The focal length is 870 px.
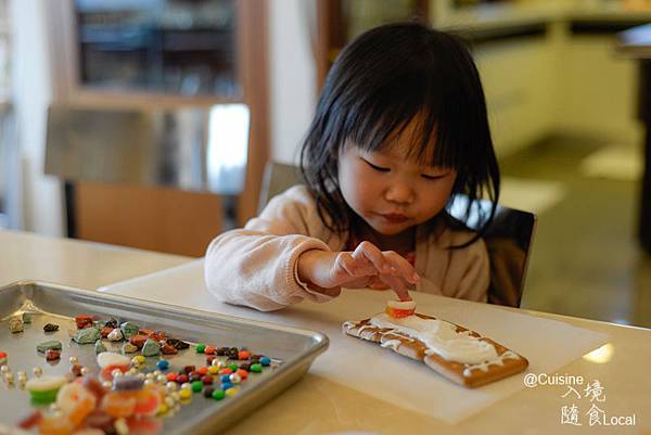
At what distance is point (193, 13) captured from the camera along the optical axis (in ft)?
10.3

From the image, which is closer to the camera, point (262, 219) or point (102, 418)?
point (102, 418)

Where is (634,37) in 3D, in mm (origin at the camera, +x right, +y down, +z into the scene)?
(1177, -687, 3303)

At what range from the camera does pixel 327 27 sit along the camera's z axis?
2.76 metres

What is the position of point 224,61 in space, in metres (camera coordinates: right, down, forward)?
(-0.35, -0.55, 3.03)

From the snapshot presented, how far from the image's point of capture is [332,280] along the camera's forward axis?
2.82ft

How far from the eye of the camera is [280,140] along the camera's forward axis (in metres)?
2.93

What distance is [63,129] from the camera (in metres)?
1.75

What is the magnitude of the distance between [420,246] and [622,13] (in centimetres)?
479

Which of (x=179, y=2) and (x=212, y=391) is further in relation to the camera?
(x=179, y=2)

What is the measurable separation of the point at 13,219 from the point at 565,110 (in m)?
3.83

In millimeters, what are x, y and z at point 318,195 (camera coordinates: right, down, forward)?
(-10, -30, 1188)

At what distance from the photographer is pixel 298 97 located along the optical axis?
2.87m

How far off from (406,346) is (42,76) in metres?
2.87

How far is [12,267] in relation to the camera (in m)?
1.13

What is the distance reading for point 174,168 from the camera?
1.80 metres

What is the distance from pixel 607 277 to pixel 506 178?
5.60ft

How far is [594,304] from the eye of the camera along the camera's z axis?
284 cm

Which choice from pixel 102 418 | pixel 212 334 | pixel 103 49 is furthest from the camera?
pixel 103 49

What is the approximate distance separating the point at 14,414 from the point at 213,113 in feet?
3.69

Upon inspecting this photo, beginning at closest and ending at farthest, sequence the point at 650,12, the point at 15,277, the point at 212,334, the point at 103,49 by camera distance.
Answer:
the point at 212,334
the point at 15,277
the point at 103,49
the point at 650,12

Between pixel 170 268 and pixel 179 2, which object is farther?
pixel 179 2

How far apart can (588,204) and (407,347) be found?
3681 millimetres
